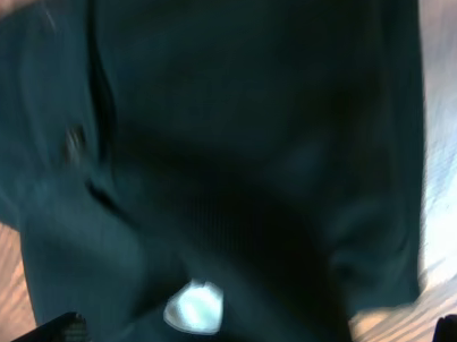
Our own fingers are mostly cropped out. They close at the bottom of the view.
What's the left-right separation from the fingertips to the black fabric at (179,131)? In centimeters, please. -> 4.1 centimeters left, approximately.
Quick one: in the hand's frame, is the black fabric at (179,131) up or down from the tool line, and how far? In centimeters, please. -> It's 2.5 centimeters up.
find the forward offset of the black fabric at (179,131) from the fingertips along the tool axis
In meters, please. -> Around 0.108 meters forward.
